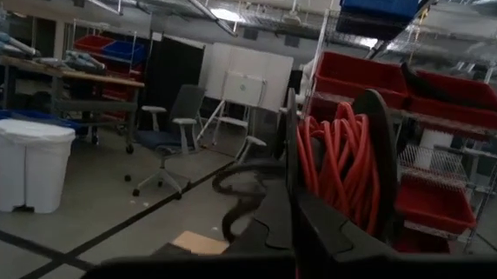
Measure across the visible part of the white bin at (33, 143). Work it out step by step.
Real span ~ 61.0 cm
Edges: (31, 207), (33, 122)
Apparent span = sqrt((33 - 31)**2 + (207 - 122)**2) = 85 px
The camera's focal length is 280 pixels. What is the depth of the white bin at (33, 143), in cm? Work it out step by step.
Distance = focal length * real span / apparent span = 280 * 61.0 / 85 = 200.9 cm
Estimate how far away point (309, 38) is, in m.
5.00
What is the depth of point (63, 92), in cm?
305.8
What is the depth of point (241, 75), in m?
4.96
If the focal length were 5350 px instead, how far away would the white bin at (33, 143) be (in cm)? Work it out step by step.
Distance = focal length * real span / apparent span = 5350 * 61.0 / 85 = 3839.4 cm
